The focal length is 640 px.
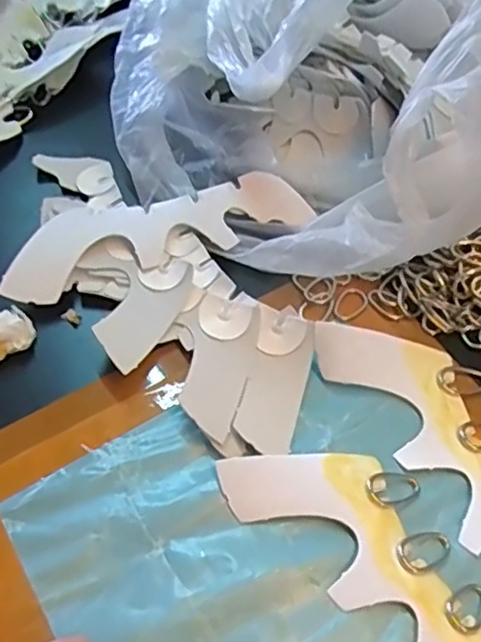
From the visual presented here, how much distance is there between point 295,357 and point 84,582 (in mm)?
179

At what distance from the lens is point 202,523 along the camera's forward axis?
351 millimetres

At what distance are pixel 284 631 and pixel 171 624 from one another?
59mm

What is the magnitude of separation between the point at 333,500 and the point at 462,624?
0.089 meters

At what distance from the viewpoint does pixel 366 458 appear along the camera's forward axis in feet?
1.241

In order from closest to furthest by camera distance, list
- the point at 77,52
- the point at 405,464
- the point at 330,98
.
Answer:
the point at 405,464, the point at 330,98, the point at 77,52

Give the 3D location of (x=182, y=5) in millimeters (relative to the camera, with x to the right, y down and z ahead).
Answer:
(-44, -240, 500)

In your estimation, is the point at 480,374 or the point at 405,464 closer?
the point at 405,464

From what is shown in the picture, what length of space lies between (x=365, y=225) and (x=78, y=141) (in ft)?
0.823

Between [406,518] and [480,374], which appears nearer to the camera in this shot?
[406,518]

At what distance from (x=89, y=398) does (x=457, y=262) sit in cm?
26.1

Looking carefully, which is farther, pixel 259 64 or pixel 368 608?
pixel 259 64

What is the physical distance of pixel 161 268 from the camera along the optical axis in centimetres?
43.6

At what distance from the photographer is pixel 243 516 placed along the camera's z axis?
0.354 metres

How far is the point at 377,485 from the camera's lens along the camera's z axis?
0.364 m

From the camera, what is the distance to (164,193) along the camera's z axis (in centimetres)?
47.2

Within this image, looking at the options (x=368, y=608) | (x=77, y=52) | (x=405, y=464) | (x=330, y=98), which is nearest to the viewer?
(x=368, y=608)

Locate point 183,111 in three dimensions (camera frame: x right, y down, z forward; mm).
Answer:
(-44, -161, 503)

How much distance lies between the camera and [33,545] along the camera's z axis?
0.340m

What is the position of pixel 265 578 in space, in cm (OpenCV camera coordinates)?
(1.3, 13.8, 33.6)

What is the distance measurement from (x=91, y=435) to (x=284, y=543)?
0.130 meters

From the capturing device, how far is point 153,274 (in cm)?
43.5

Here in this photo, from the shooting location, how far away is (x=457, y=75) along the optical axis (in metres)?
0.385
